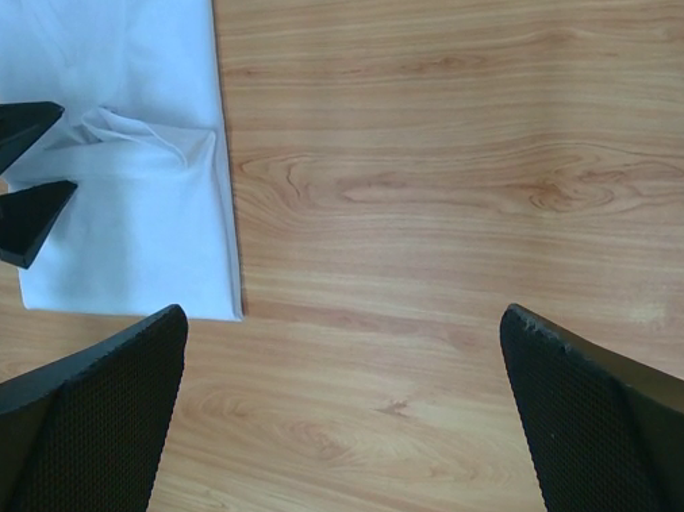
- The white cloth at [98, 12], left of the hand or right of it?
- Hmm, left.
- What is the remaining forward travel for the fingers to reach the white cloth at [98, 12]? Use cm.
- It's 32.9 cm.
